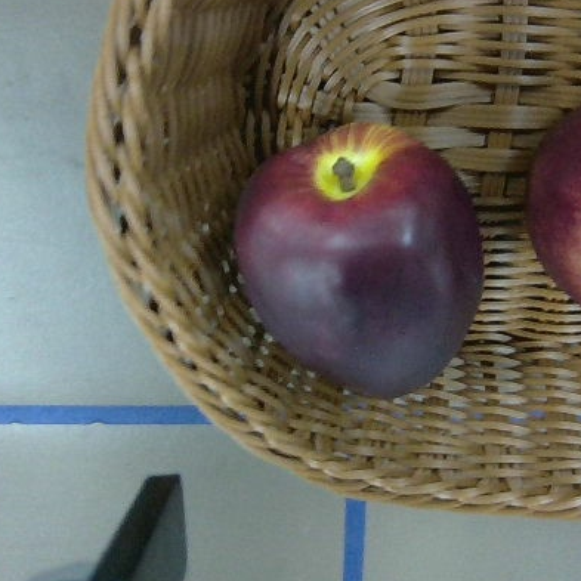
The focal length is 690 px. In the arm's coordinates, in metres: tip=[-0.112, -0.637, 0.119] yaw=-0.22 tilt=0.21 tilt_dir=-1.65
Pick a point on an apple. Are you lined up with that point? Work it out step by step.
Apple: at (358, 241)
Spot straight below the gripper: (372, 383)
Error right in the picture ≈ -0.004 m
Error up in the picture ≈ 0.047 m
Picture right, in the arm's axes = (cos(yaw), sin(yaw)) = (cos(-0.22), sin(-0.22)) = (0.976, -0.218)
Picture up, in the arm's axes = (-sin(yaw), cos(yaw)) = (0.218, 0.976)
Move = error right * picture right + error up * picture up = -0.004 * (0.976, -0.218) + 0.047 * (0.218, 0.976) = (0.006, 0.047) m
Target = tip + move = (-0.112, -0.637) + (0.006, 0.047) = (-0.106, -0.590) m
Length of the move = sqrt(0.006^2 + 0.047^2) = 0.047 m
Lined up (within 0.02 m)? 0.047 >= 0.02, so no
